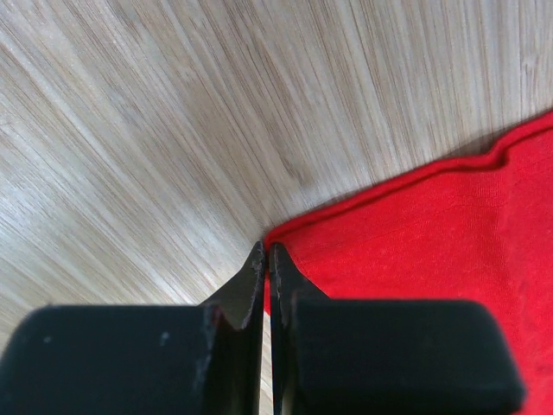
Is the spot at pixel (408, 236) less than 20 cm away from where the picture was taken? Yes
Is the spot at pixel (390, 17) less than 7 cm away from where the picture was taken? No
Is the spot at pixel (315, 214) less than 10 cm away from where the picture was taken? No
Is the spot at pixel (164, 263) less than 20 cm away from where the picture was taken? Yes
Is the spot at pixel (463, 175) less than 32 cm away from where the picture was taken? Yes
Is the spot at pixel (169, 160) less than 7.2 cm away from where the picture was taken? No
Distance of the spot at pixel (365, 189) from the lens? 13.9 cm
